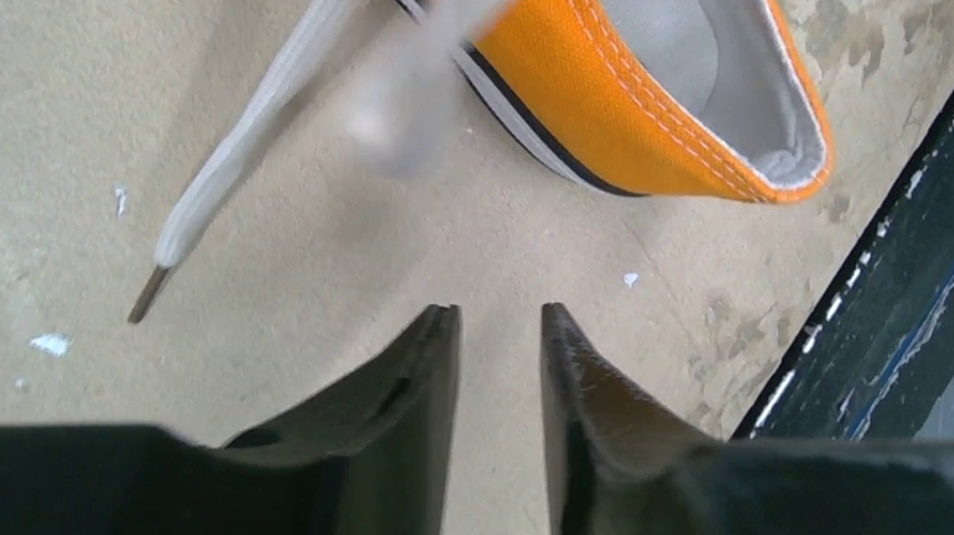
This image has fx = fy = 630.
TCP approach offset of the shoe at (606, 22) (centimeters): 3.6
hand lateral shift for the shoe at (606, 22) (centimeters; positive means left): -2.3
